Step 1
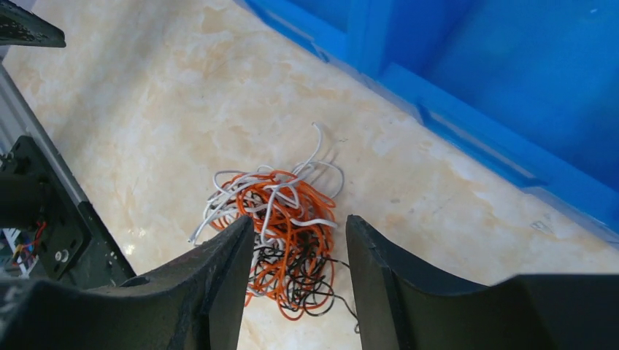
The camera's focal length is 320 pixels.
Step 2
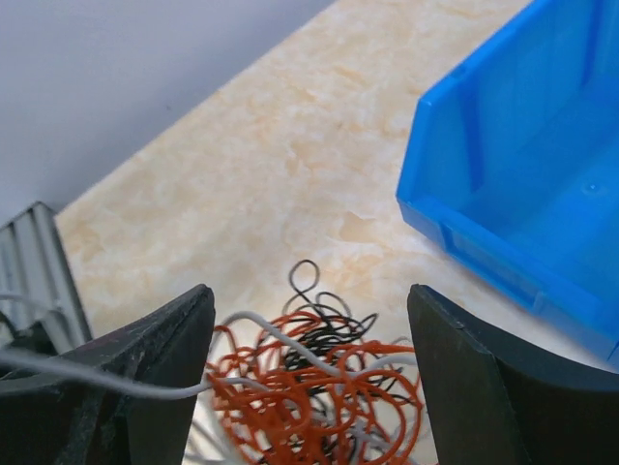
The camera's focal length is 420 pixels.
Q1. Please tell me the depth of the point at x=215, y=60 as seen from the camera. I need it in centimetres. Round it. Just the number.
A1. 59

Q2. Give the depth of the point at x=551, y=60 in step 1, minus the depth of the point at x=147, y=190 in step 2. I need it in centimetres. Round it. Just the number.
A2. -30

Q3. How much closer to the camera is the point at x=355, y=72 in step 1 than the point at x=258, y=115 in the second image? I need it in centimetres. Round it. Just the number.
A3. 30

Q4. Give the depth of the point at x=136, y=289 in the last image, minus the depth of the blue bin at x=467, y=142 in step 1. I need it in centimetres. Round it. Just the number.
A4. 23

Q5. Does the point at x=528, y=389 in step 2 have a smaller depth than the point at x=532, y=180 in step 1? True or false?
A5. True

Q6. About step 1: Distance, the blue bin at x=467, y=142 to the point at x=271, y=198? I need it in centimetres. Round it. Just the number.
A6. 12

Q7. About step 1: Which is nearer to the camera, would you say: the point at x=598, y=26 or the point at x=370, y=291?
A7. point at x=370, y=291

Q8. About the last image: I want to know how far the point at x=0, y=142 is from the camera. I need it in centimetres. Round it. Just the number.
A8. 51

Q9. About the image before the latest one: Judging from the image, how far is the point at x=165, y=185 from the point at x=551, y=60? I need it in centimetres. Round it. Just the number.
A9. 33

